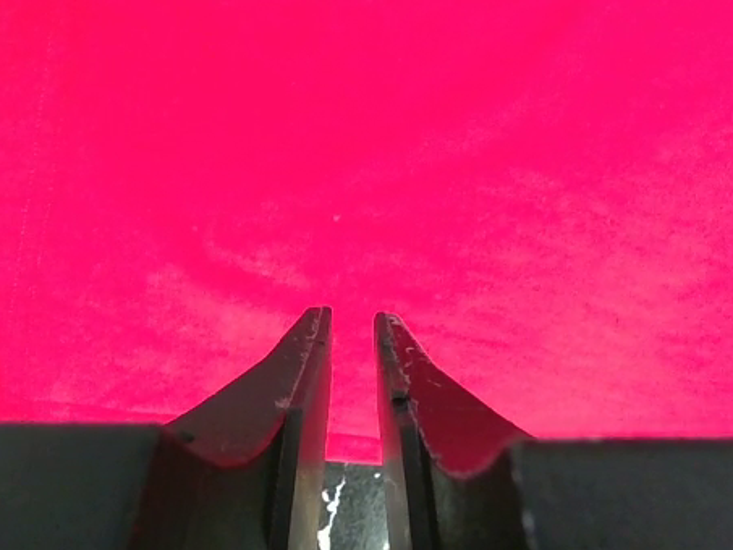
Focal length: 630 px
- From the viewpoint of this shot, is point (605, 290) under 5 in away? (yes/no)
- No.
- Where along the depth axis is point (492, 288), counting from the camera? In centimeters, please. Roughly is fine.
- 25 cm.
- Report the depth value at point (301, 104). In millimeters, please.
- 206 mm.
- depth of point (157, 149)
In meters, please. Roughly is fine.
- 0.21 m.
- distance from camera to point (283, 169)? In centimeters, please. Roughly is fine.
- 21 cm.
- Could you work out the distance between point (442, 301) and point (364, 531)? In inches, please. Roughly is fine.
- 5 in.
